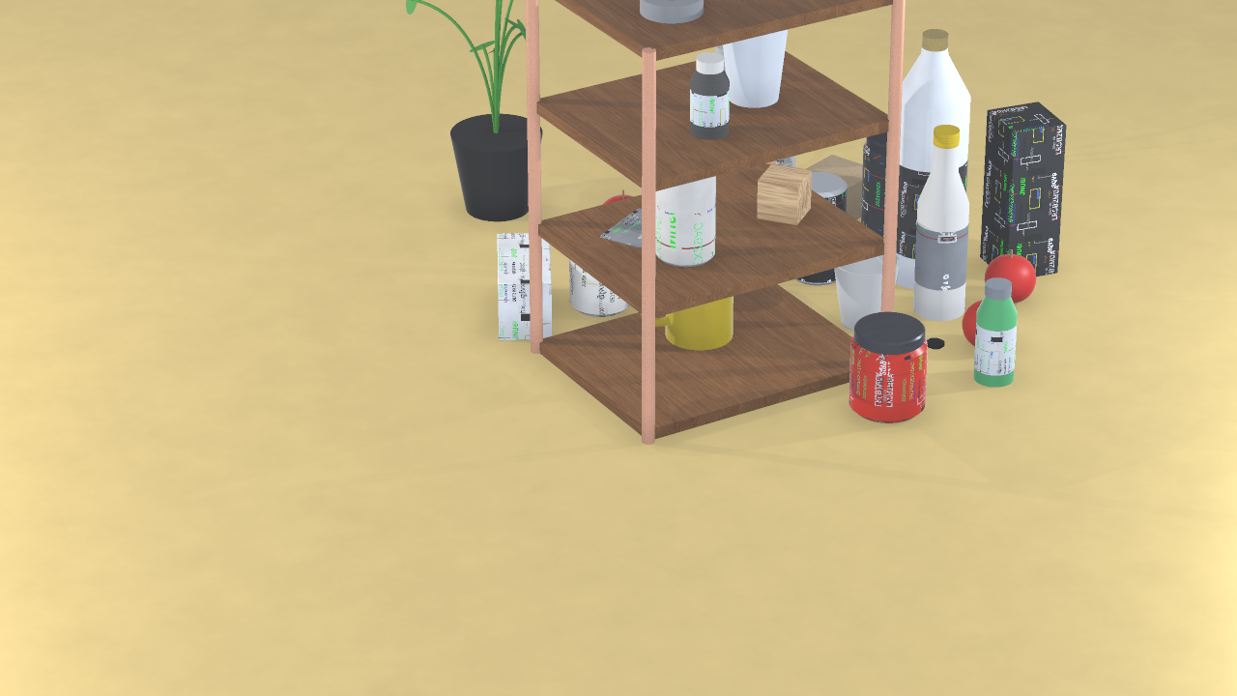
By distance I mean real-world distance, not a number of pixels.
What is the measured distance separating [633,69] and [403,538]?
1.258m

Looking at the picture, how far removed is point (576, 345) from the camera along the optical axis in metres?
4.222

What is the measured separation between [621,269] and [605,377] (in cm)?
15.4

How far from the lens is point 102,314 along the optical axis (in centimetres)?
432.2

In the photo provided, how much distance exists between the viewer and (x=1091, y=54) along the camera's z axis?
16.401ft

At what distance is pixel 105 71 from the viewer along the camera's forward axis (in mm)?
4956

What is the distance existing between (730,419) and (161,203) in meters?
0.889

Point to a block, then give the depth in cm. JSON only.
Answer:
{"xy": [784, 194], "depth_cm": 414.3}

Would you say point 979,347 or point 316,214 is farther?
point 316,214

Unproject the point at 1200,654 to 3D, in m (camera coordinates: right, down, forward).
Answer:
(0.579, 0.305, 3.664)

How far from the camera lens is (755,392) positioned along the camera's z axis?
412.0 centimetres

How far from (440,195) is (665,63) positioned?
0.504m

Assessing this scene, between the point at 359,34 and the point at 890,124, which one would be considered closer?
the point at 890,124

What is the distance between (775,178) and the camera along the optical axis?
4152 millimetres

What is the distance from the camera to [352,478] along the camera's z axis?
3.979 m

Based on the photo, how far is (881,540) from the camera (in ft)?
12.668

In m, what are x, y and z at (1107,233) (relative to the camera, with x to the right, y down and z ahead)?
(0.598, -0.140, 4.510)

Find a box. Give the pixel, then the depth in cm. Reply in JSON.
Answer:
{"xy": [1023, 186], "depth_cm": 433.9}
